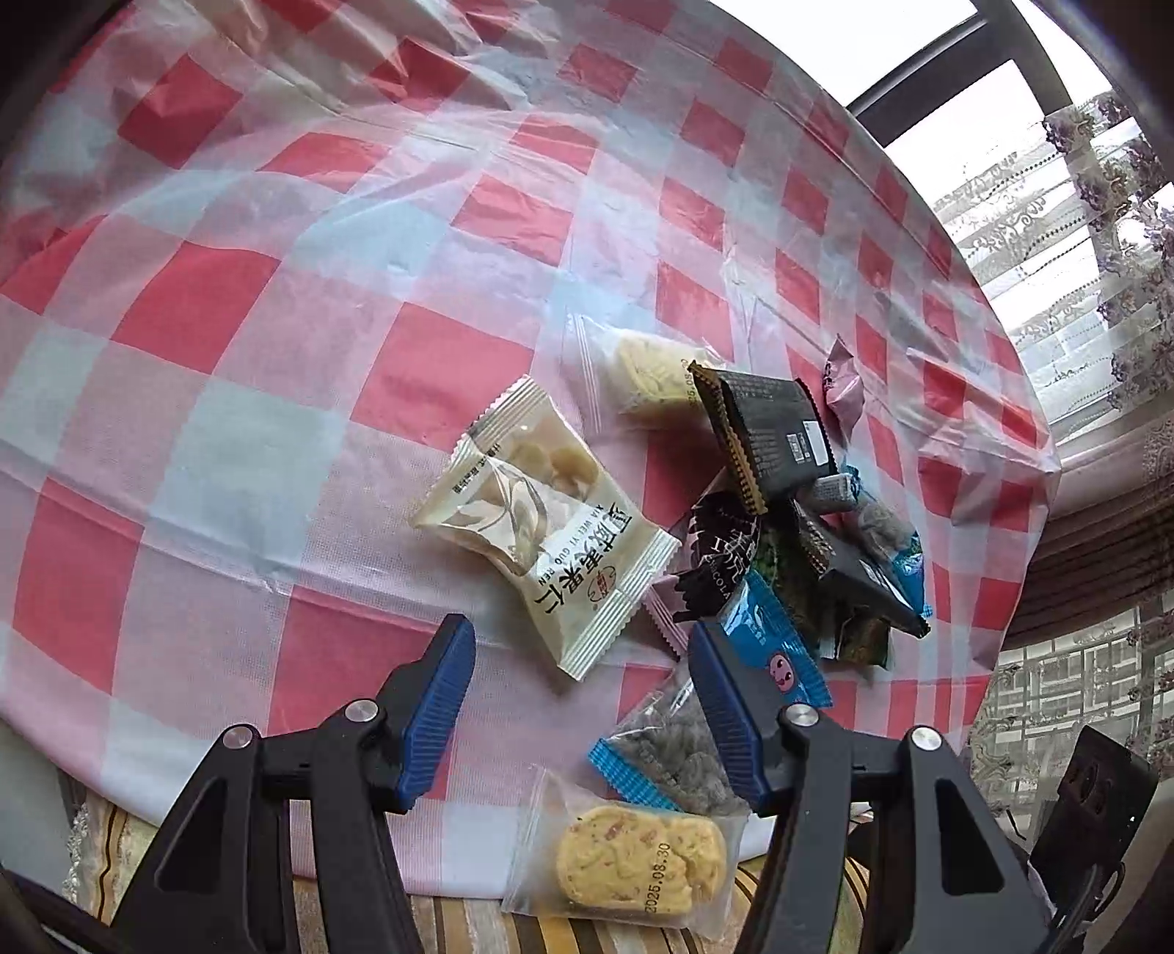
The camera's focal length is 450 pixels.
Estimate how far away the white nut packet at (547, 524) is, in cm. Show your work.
Actual size: about 8.0 cm
Endpoints: (459, 439), (635, 610)
Size in the image = sqrt((635 - 459)^2 + (610 - 439)^2) = 245 px
Distance = focal length * actual size / size in the image = 450 * 8.0 / 245 = 14.7 cm
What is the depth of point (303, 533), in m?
0.116
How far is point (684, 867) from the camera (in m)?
0.112
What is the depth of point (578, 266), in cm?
20.2
